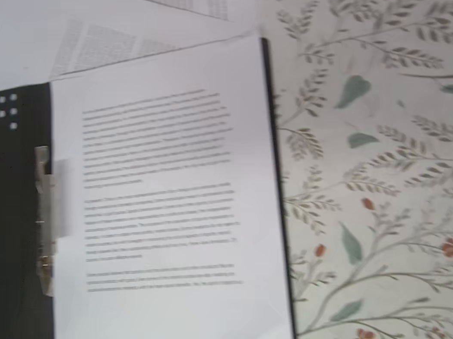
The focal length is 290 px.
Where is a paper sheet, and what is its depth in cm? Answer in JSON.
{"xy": [171, 255], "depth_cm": 25.3}
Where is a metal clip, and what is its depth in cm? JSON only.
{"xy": [45, 181], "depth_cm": 28.9}
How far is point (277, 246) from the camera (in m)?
0.235
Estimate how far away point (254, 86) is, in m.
0.256
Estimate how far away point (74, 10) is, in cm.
30.5
